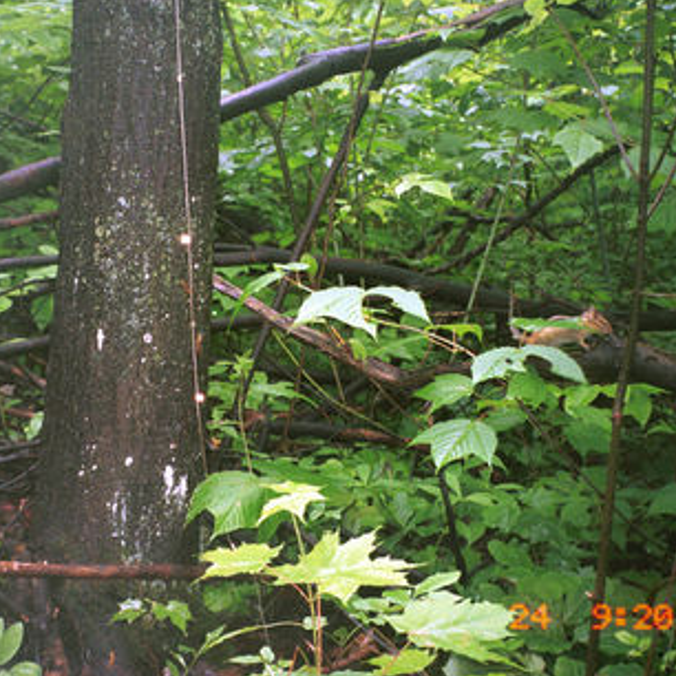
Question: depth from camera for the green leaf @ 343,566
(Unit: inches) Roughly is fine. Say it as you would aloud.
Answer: Thirty-three inches.

